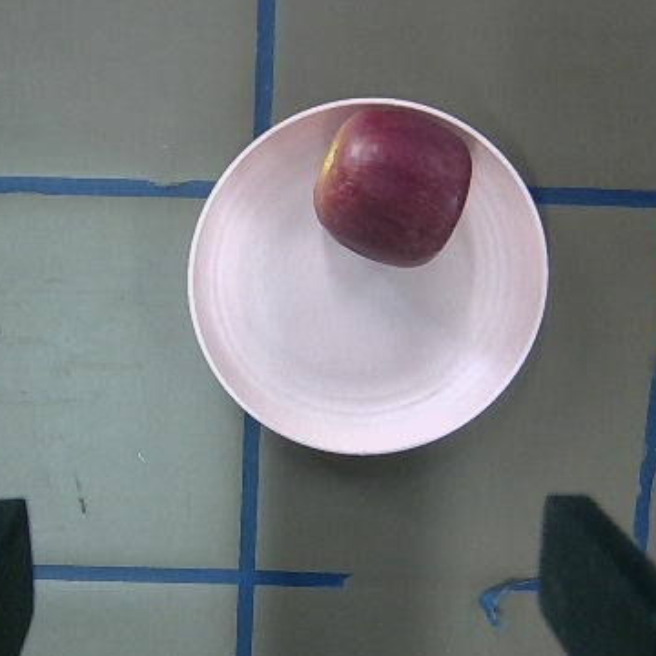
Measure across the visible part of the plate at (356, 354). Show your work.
Real size ~ 19.7 cm
Edges: (188, 276), (547, 276)
Size in pixels = 547 - 188 = 359 px
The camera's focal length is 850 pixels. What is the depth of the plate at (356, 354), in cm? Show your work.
Distance from the camera = focal length * real size / size in pixels = 850 * 19.7 / 359 = 46.6 cm
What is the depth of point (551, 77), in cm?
47.5
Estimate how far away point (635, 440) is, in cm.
51.1
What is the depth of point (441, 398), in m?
0.491
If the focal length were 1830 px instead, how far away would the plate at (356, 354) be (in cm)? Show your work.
Distance from the camera = focal length * real size / size in pixels = 1830 * 19.7 / 359 = 100.4 cm
